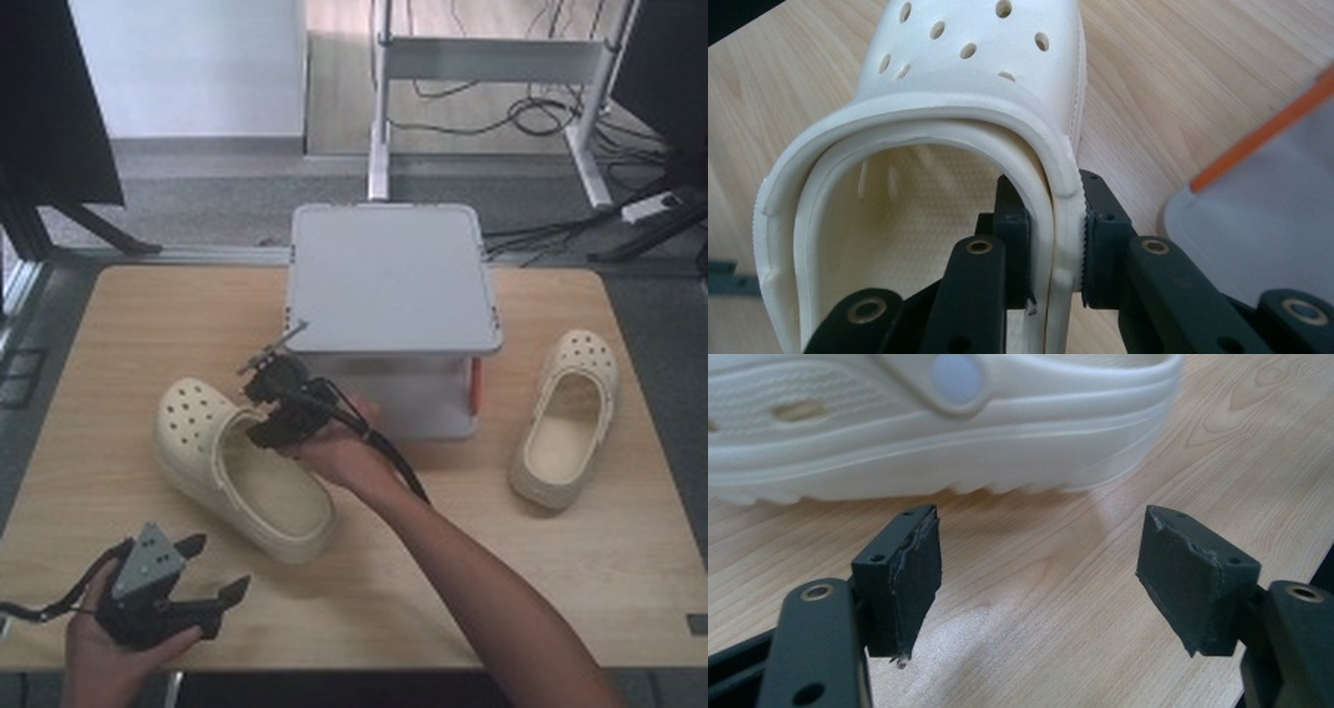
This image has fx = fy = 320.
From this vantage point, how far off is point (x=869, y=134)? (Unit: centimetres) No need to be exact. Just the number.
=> 8
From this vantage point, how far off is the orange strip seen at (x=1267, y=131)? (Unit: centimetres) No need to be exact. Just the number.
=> 15
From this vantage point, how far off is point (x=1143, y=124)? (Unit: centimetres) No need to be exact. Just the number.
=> 21
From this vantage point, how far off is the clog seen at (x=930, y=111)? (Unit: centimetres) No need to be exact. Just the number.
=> 7
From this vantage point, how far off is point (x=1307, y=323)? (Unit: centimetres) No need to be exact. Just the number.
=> 5
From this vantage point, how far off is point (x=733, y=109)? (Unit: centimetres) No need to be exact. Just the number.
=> 25
